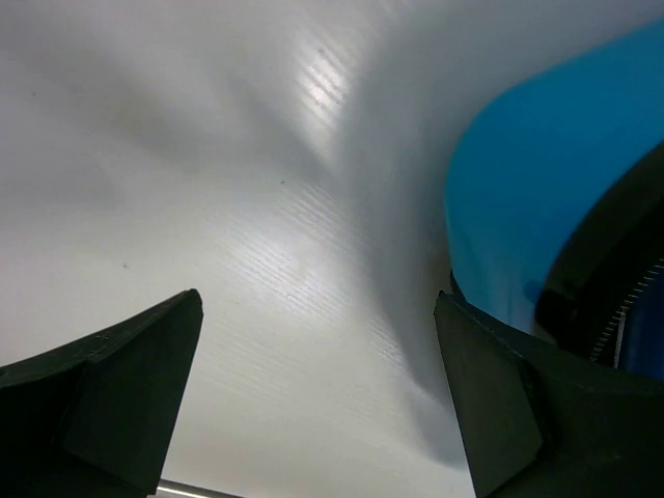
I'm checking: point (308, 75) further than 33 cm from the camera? no
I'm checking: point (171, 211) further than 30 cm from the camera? no
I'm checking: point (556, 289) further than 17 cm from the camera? no
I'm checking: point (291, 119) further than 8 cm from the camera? yes
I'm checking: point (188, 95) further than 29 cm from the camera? no
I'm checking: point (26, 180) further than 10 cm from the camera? yes
